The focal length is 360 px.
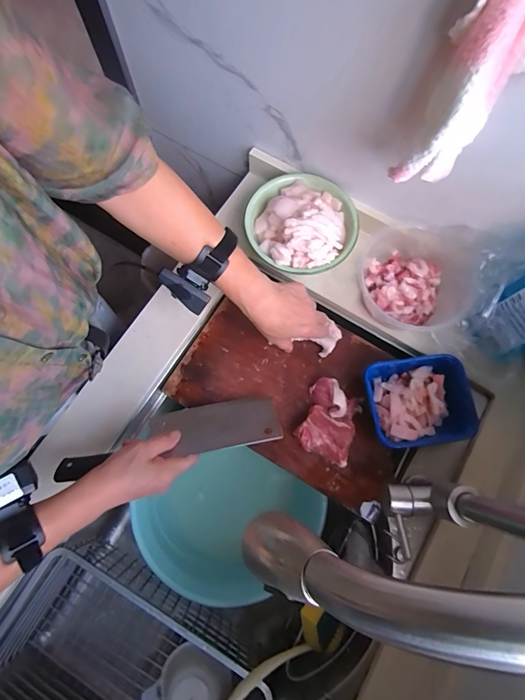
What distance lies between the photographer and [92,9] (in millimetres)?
555

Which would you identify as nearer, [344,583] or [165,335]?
[344,583]

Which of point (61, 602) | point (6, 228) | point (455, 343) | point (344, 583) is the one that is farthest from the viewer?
point (61, 602)

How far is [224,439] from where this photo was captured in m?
0.483

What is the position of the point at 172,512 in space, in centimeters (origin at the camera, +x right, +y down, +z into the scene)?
(-16.3, 29.4, 66.0)

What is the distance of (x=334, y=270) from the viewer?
2.023 ft

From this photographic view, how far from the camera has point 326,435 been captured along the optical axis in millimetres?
521

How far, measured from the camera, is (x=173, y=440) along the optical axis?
472 mm

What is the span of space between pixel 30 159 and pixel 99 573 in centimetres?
52.8

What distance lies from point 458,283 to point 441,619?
52.2 cm

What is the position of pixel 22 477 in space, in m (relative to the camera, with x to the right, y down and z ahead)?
(-0.249, 0.132, 0.378)

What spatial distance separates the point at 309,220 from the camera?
1.744 feet

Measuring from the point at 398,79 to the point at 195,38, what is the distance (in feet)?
0.947

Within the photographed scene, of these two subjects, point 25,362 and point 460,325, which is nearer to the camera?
point 25,362

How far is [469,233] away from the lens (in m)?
0.533

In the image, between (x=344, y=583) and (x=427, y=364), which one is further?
(x=427, y=364)

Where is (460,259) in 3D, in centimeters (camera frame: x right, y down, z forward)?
(30.3, -13.8, 55.7)

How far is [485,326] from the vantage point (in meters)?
0.527

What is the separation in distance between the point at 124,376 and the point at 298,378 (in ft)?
0.893

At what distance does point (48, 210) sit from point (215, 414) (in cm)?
32.6

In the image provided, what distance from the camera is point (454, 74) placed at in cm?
33.9

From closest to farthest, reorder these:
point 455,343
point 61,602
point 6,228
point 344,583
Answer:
point 344,583
point 6,228
point 455,343
point 61,602

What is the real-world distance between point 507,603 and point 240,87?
64.4 centimetres
